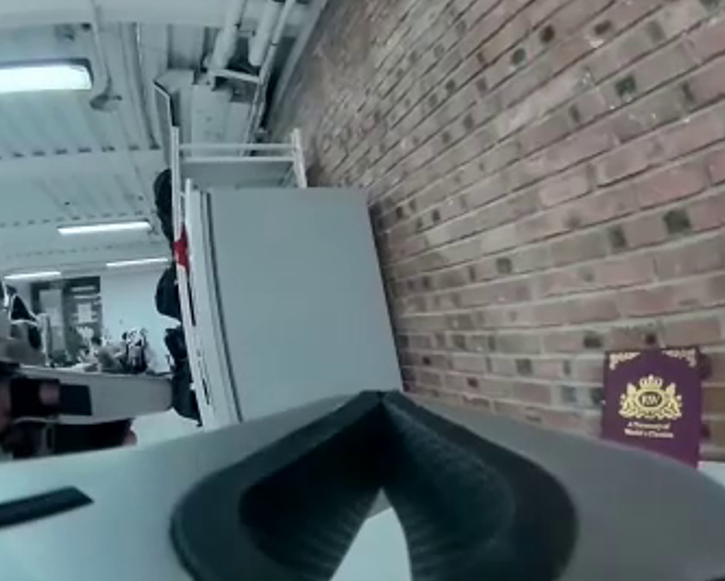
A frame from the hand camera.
[request] Find the depth of pixel (160, 44). Reply in plain English.
[reply] The estimated depth of pixel (160, 44) from the camera is 160.5 cm.
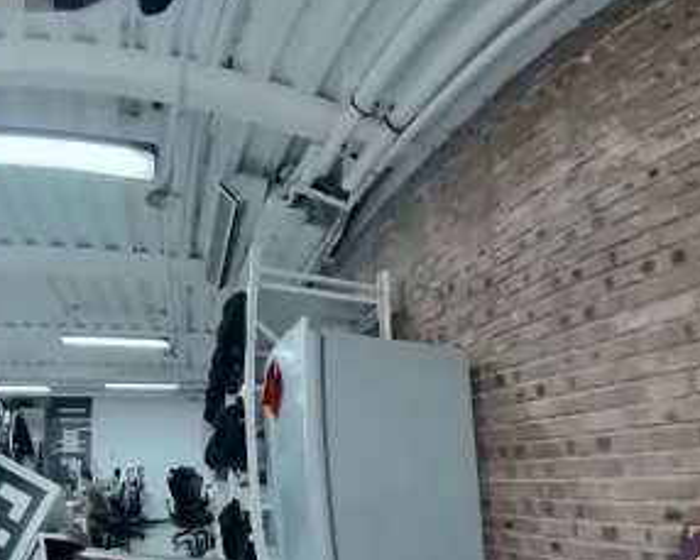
[request] Find the depth of pixel (698, 223). Reply in plain English.
[reply] The estimated depth of pixel (698, 223) from the camera is 61.0 cm.
